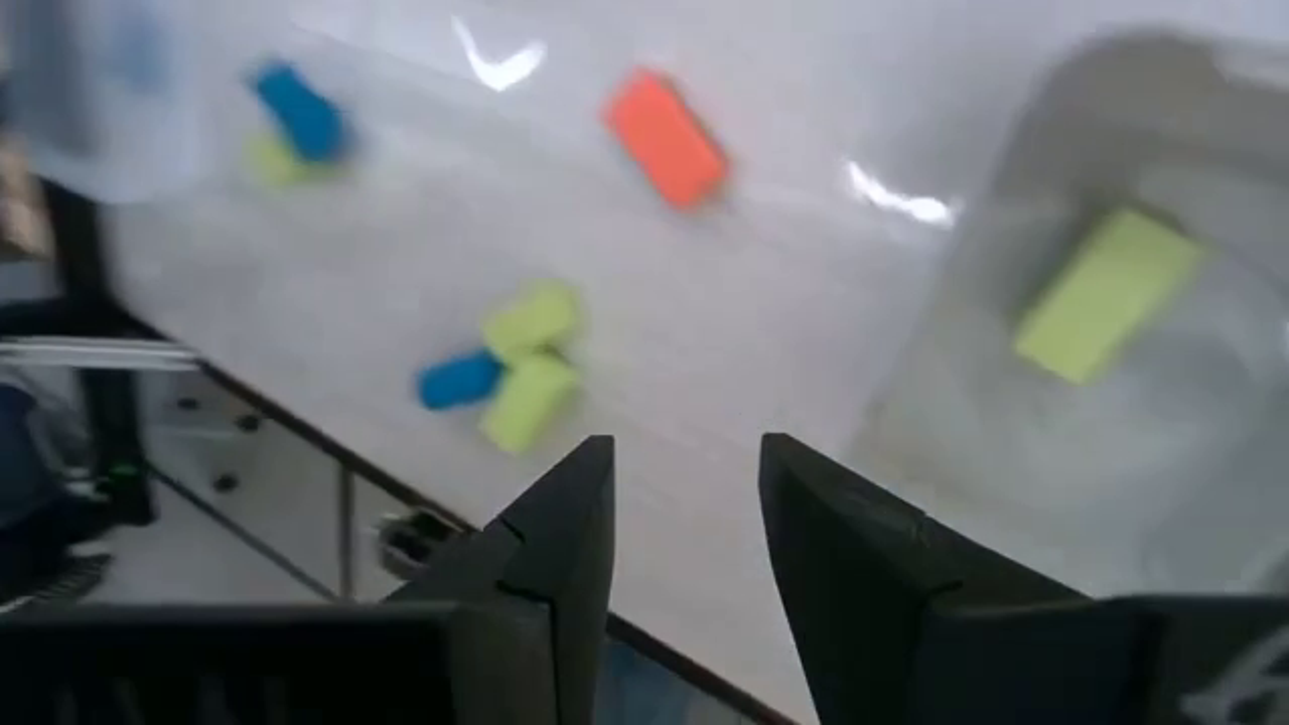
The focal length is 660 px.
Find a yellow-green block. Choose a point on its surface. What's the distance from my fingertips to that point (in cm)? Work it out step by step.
Where the fingertips would meet: pixel (702, 469), depth ≈ 10.9 cm
Yellow-green block: pixel (1108, 295), depth ≈ 23.1 cm
Ahead = object depth − fingertip depth = 23.1 − 10.9 = 12.2 cm
Right of the fingertips ≈ 15.7 cm
Down from the fingertips ≈ -4.1 cm
Straight-line distance = √(ahead² + right² + down²) = √(12.2² + 15.7² + (-4.1)²) = 20.3 cm
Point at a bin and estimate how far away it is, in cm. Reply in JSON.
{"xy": [1189, 264], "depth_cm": 21.8}
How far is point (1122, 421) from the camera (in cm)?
26.5
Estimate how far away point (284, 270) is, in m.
0.49
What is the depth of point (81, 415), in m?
0.70
